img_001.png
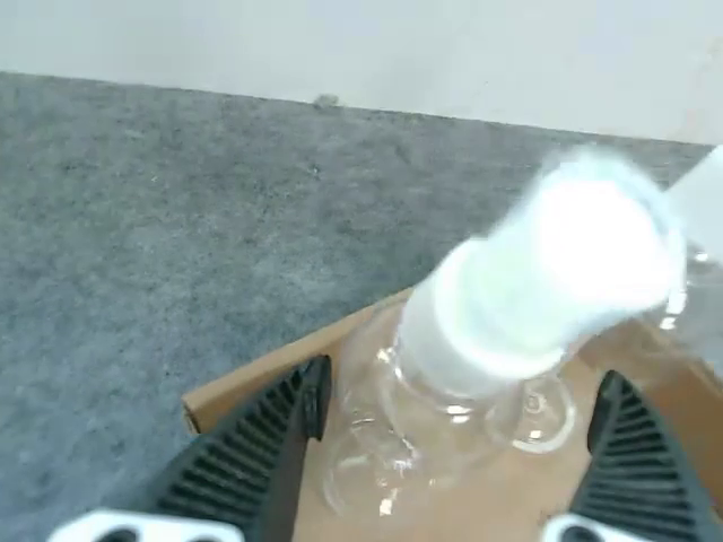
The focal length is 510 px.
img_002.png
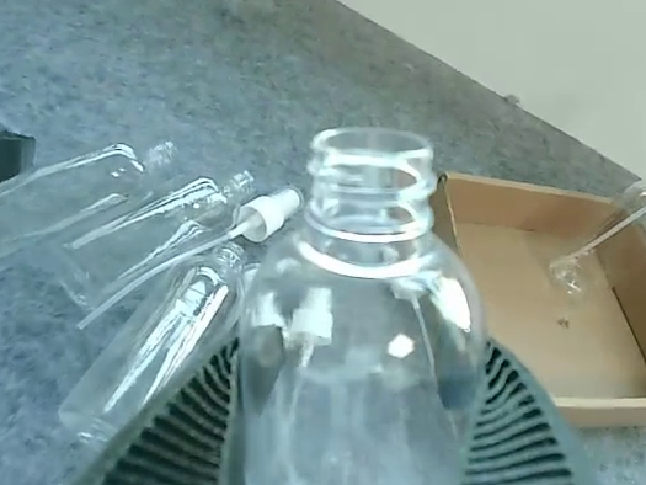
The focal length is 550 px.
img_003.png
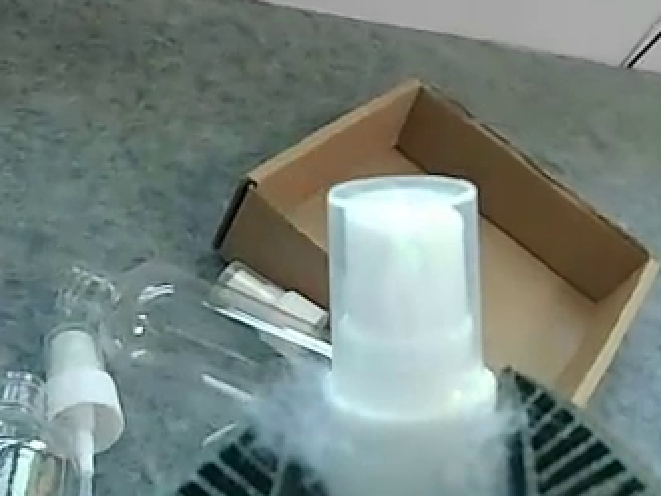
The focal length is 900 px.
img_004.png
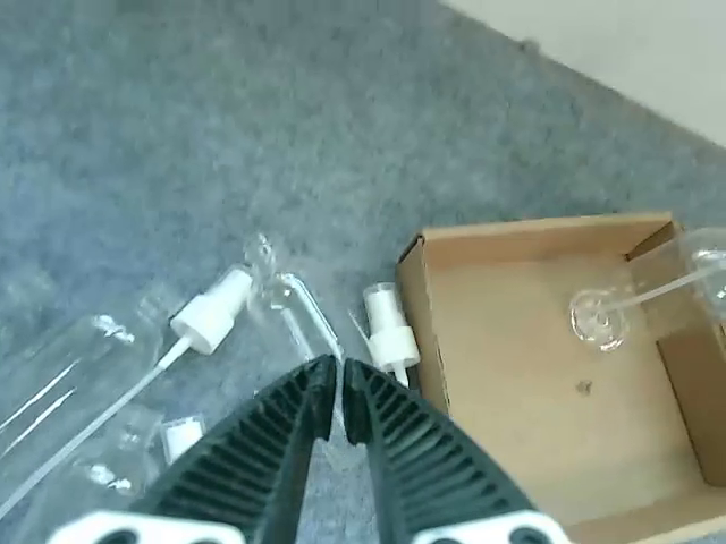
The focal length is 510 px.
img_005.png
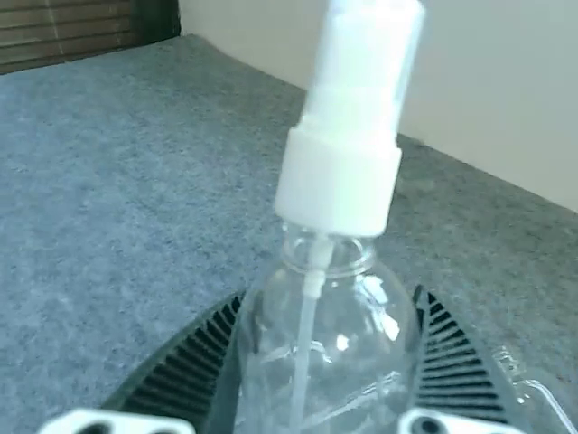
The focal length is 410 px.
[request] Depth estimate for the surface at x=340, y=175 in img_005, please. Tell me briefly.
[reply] Estimated at 7.7 centimeters.
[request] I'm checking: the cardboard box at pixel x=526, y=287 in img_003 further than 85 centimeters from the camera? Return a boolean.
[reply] False
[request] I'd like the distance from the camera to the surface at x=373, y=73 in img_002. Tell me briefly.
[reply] 45.7 centimeters.
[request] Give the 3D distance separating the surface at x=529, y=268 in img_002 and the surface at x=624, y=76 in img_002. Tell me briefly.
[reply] Looks like 20.1 centimeters.
